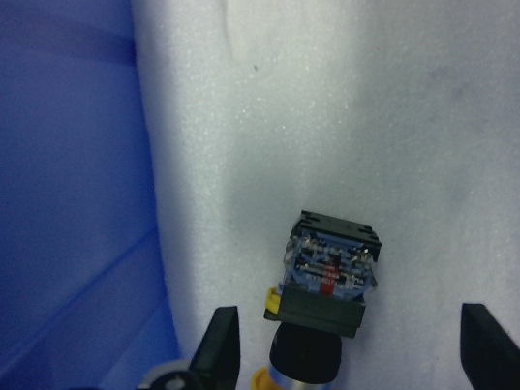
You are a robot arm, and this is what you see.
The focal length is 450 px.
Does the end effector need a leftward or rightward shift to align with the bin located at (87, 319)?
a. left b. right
a. left
